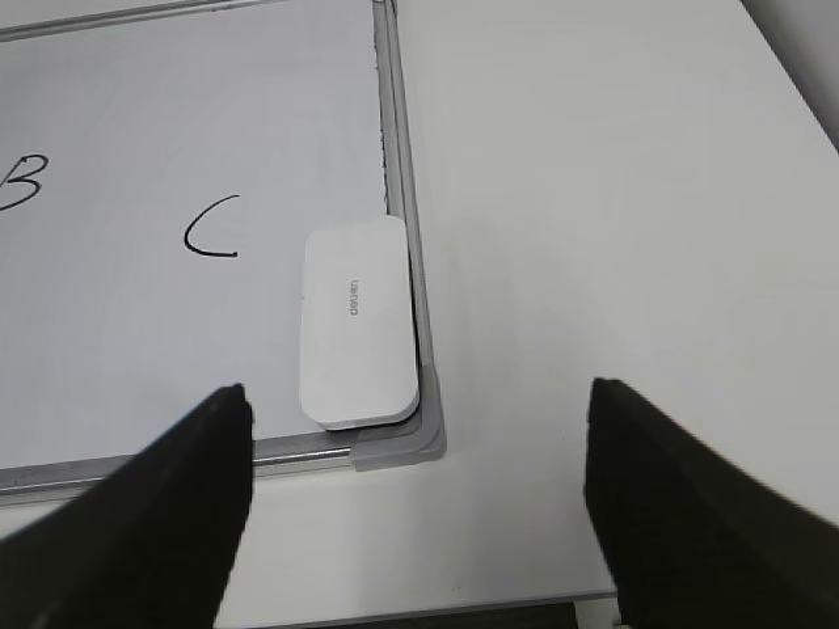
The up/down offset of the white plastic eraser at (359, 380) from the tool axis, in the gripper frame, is 102 mm down.
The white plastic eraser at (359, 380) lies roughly 206 mm from the fingertips.
